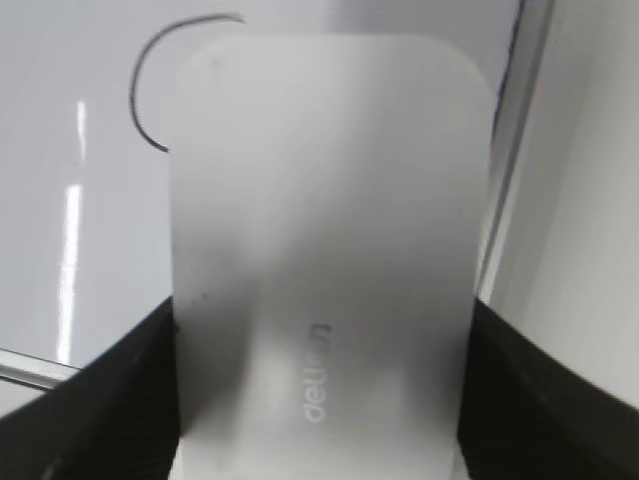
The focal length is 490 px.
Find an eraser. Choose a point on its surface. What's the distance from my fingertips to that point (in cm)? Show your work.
Where the fingertips would meet: pixel (316, 324), depth ~ 12.1 cm
Eraser: pixel (324, 260), depth ~ 9.4 cm
Ahead = object depth - fingertip depth = 9.4 - 12.1 = -2.7 cm
Right of the fingertips ~ 0.2 cm
Down from the fingertips ~ -1.8 cm
Straight-line distance = sqrt(ahead**2 + right**2 + down**2) = sqrt((-2.7)**2 + 0.2**2 + (-1.8)**2) = 3.3 cm
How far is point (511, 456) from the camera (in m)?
0.079
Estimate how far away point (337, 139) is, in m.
0.090
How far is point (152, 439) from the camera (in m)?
0.090
